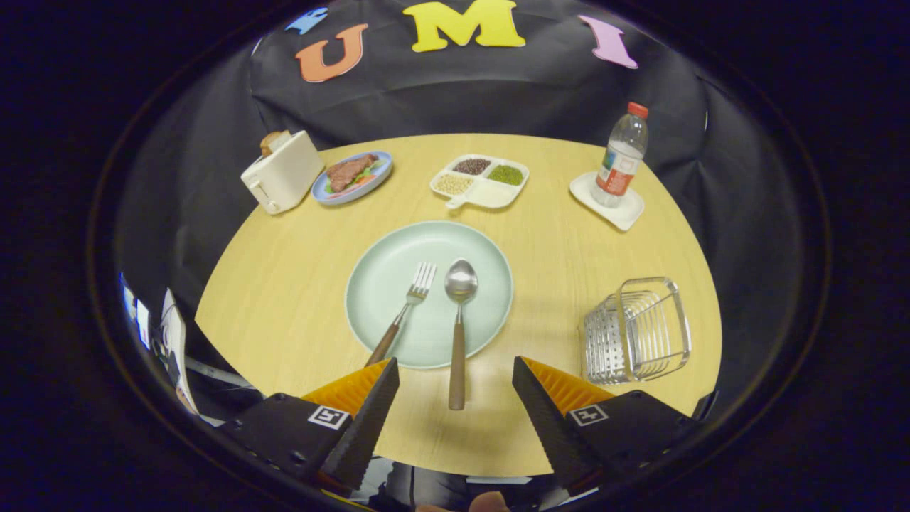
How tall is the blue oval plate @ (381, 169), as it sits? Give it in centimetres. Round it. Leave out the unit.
3
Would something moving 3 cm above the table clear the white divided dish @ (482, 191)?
Yes
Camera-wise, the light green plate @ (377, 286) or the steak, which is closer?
light green plate
